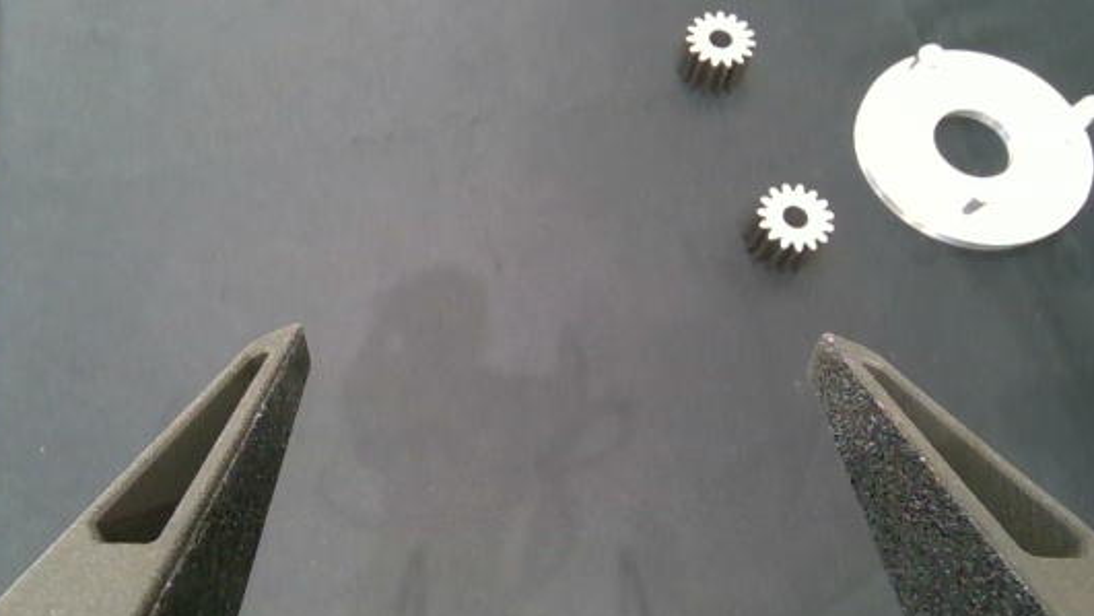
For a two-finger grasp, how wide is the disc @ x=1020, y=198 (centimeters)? It's about 14.2 centimeters across.
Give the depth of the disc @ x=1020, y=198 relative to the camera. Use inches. Its depth is about 15.5 inches.
